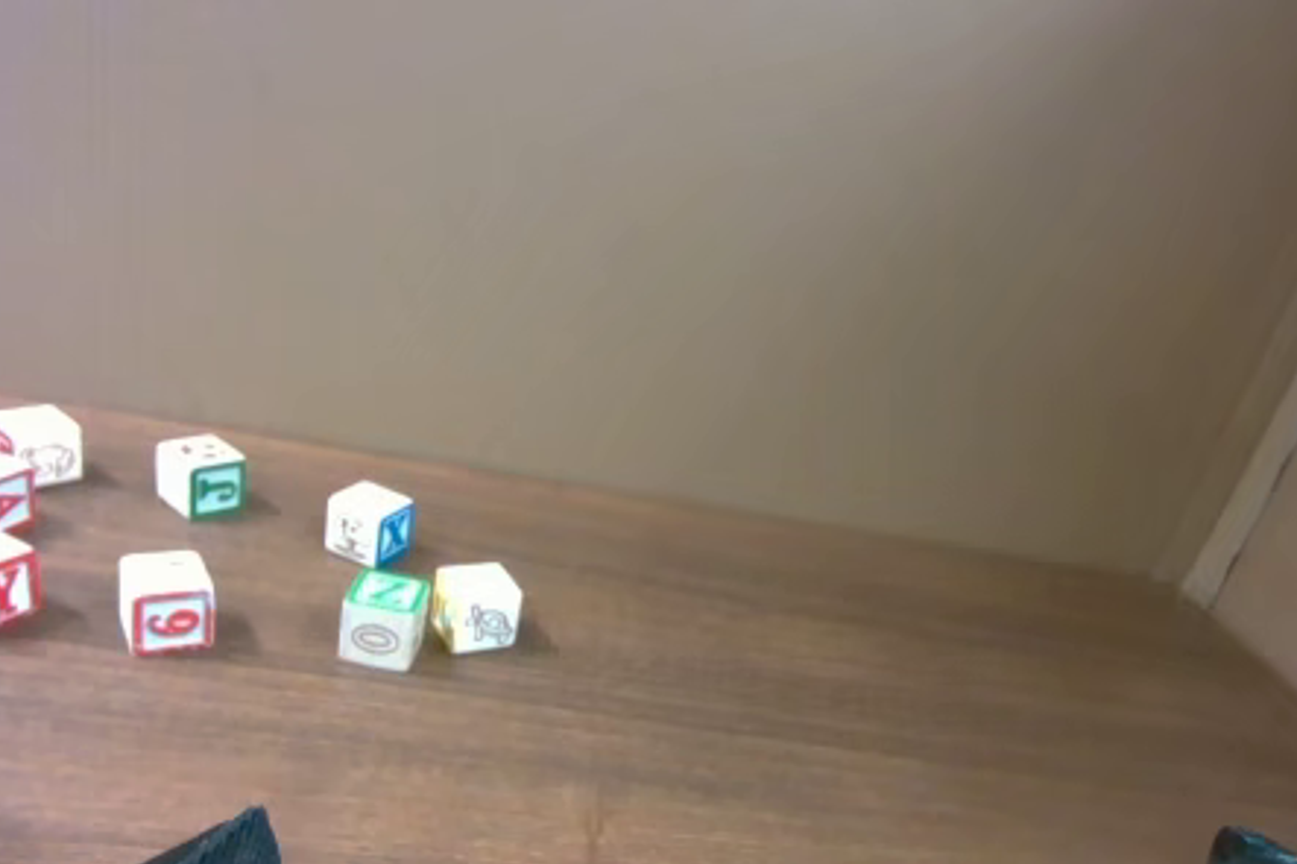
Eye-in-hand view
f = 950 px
Question: I'm curious how wide the green-faced cube @ (387, 598) is. (in cm) Tell me briefly.
Answer: The physical width of the green-faced cube @ (387, 598) comes out to 3.3 cm.

Question: If I'm looking through this camera, how far away is the white cube @ (478, 596) (cm)? Tell me briefly.
Answer: The camera sees the white cube @ (478, 596) at a depth of 42.7 cm.

Question: What's the depth of the green-faced cube @ (387, 598) in this frame (cm)? Tell me briefly.
Answer: From the viewpoint of this photo, the green-faced cube @ (387, 598) is 40.3 cm away.

